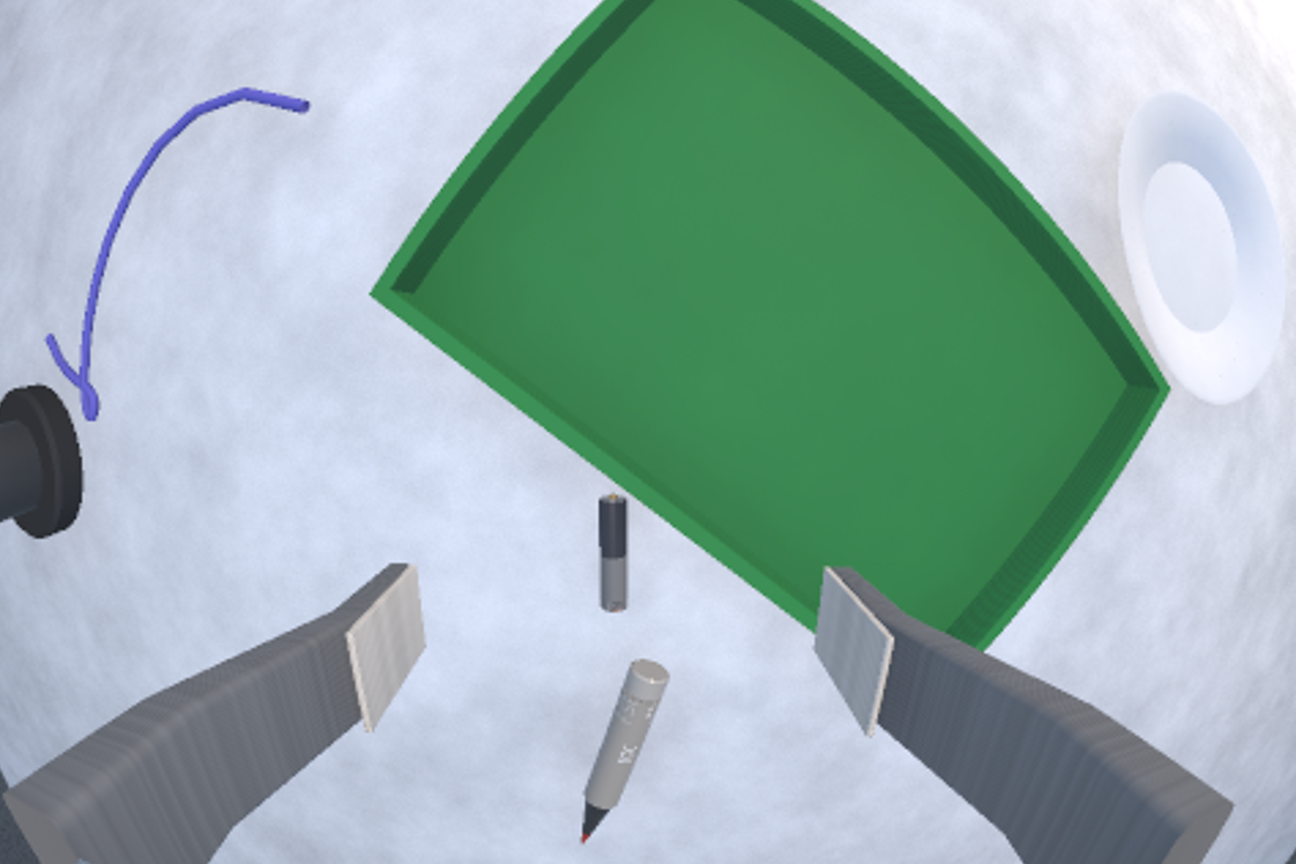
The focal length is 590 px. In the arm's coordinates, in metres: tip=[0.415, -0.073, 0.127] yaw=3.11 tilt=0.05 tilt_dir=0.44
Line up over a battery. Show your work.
Battery: pixel (613, 553)
Going straight down, the gripper lands at: (630, 513)
Offset right in the picture ≈ -0.006 m
Offset up in the picture ≈ -0.012 m
Picture right, in the arm's axes = (cos(yaw), sin(yaw)) = (cos(3.11), sin(3.11)) = (-1.000, 0.032)
Picture up, in the arm's axes = (-sin(yaw), cos(yaw)) = (-0.032, -1.000)
Move = offset right × picture right + offset up × picture up = -0.006 × (-1.000, 0.032) + (-0.012) × (-0.032, -1.000) = (0.006, 0.012) m
Goal = tip + move = (0.415, -0.073) + (0.006, 0.012) = (0.421, -0.061) m
Distance to move = √(0.006² + 0.012²) = 0.013 m
Lined up before moving (within 0.02 m)? 0.013 < 0.02, so yes
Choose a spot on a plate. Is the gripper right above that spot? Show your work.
Plate: pixel (1201, 244)
Going straight down, the gripper lands at: (630, 513)
Offset right in the picture ≈ 0.286 m
Offset up in the picture ≈ 0.141 m
Picture right, in the arm's axes = (cos(yaw), sin(yaw)) = (cos(3.11), sin(3.11)) = (-1.000, 0.032)
Picture up, in the arm's axes = (-sin(yaw), cos(yaw)) = (-0.032, -1.000)
Move = offset right × picture right + offset up × picture up = 0.286 × (-1.000, 0.032) + 0.141 × (-0.032, -1.000) = (-0.291, -0.132) m
Goal = tip + move = (0.415, -0.073) + (-0.291, -0.132) = (0.124, -0.205) m
Distance to move = √((-0.291)² + (-0.132)²) = 0.320 m
Lined up (within 0.02 m)? 0.320 ≥ 0.02, so no
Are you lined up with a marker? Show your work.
Marker: pixel (624, 739)
Going straight down, the gripper lands at: (630, 513)
Offset right in the picture ≈ 0.000 m
Offset up in the picture ≈ -0.094 m
Picture right, in the arm's axes = (cos(yaw), sin(yaw)) = (cos(3.11), sin(3.11)) = (-1.000, 0.032)
Picture up, in the arm's axes = (-sin(yaw), cos(yaw)) = (-0.032, -1.000)
Move = offset right × picture right + offset up × picture up = 0.000 × (-1.000, 0.032) + (-0.094) × (-0.032, -1.000) = (0.003, 0.094) m
Goal = tip + move = (0.415, -0.073) + (0.003, 0.094) = (0.418, 0.021) m
Distance to move = √(0.003² + 0.094²) = 0.094 m
Lined up (within 0.02 m)? 0.094 ≥ 0.02, so no
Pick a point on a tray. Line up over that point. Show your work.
Tray: pixel (786, 307)
Going straight down, the gripper lands at: (630, 513)
Offset right in the picture ≈ 0.056 m
Offset up in the picture ≈ 0.079 m
Picture right, in the arm's axes = (cos(yaw), sin(yaw)) = (cos(3.11), sin(3.11)) = (-1.000, 0.032)
Picture up, in the arm's axes = (-sin(yaw), cos(yaw)) = (-0.032, -1.000)
Move = offset right × picture right + offset up × picture up = 0.056 × (-1.000, 0.032) + 0.079 × (-0.032, -1.000) = (-0.059, -0.077) m
Goal = tip + move = (0.415, -0.073) + (-0.059, -0.077) = (0.356, -0.150) m
Distance to move = √((-0.059)² + (-0.077)²) = 0.097 m
Lined up before moving (within 0.02 m)? 0.097 ≥ 0.02, so no
